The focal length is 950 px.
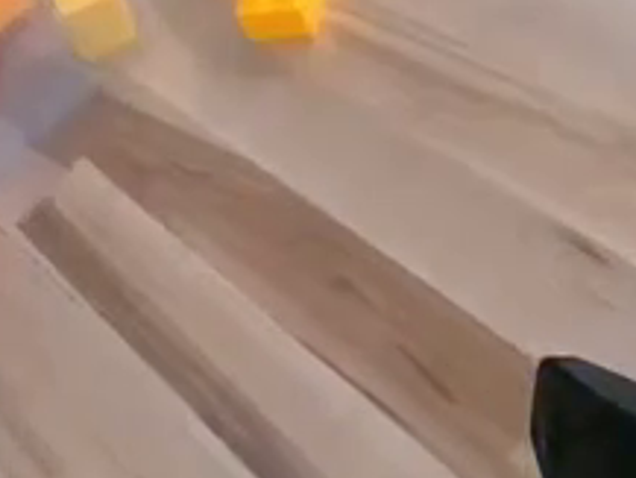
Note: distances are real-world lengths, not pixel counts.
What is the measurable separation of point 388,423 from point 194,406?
7.1 cm

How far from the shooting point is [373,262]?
0.350 meters

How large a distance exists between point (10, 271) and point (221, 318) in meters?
0.111

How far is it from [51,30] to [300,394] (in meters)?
0.193

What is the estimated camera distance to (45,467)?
1.145ft

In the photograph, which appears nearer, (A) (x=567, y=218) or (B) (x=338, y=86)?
(A) (x=567, y=218)

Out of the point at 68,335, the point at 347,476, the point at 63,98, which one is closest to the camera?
the point at 347,476

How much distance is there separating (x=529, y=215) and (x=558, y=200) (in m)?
0.011

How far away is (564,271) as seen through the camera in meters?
0.325

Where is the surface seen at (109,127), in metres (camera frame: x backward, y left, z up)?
(-0.429, 0.096, 0.051)

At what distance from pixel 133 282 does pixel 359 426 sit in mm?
115

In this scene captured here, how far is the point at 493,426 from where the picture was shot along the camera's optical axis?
30.6cm

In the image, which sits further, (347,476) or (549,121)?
(549,121)

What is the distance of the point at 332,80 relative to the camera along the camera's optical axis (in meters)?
0.400

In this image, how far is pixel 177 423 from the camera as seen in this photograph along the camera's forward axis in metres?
0.341

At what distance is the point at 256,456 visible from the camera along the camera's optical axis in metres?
0.326

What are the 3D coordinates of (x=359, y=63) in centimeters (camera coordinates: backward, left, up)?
(-39.9, -1.5, 7.2)

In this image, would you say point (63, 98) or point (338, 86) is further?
point (63, 98)

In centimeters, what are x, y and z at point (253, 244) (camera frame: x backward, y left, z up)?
(-37.1, 2.6, -0.2)

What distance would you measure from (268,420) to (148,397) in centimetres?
5.0

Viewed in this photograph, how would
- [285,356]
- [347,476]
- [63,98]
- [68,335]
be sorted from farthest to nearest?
1. [63,98]
2. [68,335]
3. [285,356]
4. [347,476]

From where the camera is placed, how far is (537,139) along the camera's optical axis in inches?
13.94

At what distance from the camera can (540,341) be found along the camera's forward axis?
31.6 cm
